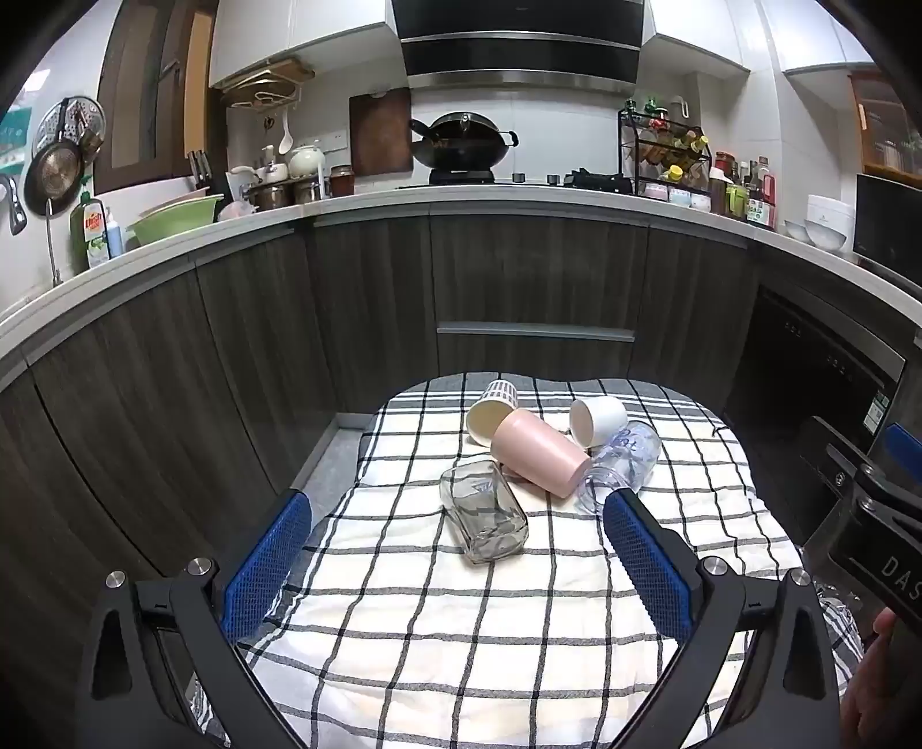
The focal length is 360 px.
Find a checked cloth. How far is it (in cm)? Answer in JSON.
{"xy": [438, 621], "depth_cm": 27.3}
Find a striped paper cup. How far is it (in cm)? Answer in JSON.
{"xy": [490, 409], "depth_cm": 46.5}
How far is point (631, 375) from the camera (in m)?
1.027
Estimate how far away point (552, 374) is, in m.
1.063
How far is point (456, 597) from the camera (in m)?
0.296
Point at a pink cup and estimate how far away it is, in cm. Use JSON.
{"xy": [539, 453], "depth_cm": 39.4}
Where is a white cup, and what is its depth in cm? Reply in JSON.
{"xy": [596, 419], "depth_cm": 43.5}
